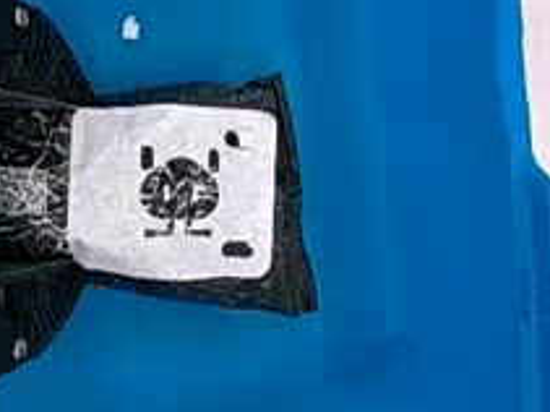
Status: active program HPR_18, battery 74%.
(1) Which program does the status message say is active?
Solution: HPR_18
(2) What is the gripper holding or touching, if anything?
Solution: A black packet with a white label
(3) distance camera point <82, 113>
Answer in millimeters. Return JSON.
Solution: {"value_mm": 185}
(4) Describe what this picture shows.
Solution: A black packet-like item with a white label printed with a black cartoon-like figure lies between dark ribbed parts at the left edge, against a blue surface.
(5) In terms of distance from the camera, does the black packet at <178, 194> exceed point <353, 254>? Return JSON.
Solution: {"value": false}
